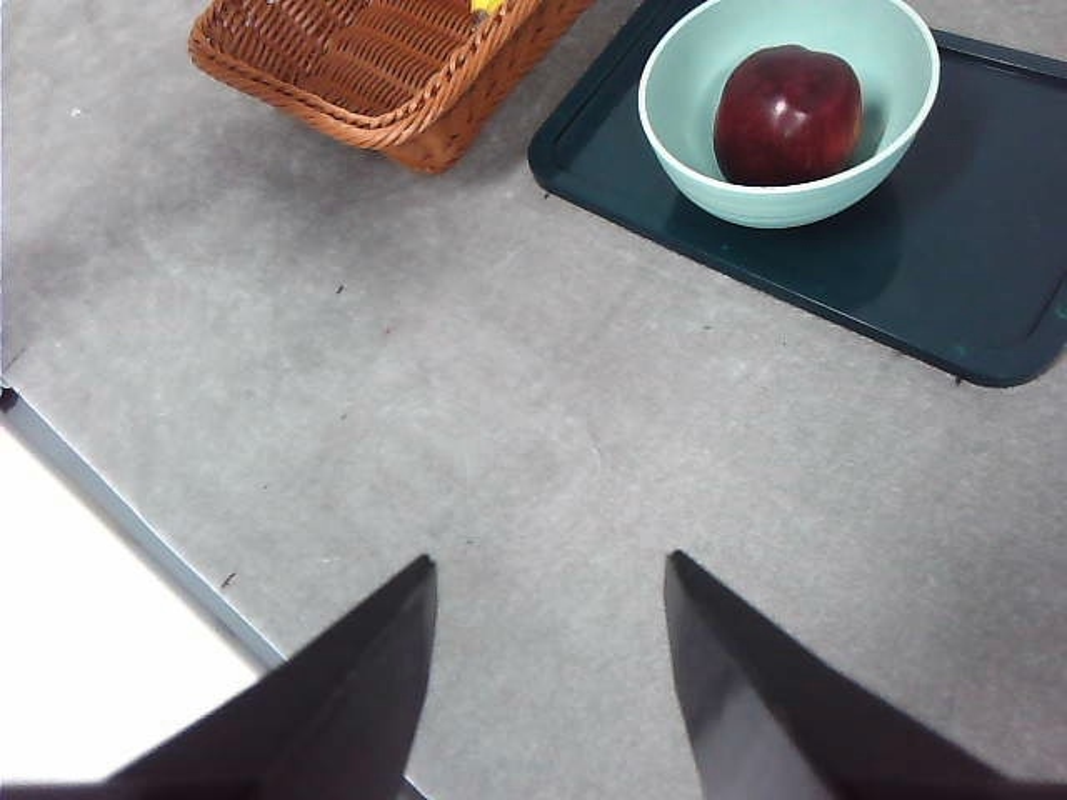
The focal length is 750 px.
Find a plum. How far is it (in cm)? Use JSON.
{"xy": [787, 114], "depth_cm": 30.9}
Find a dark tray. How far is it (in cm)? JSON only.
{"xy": [934, 284], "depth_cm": 32.0}
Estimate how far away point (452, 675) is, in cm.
30.5
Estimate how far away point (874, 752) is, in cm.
6.9
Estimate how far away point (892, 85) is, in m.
0.33
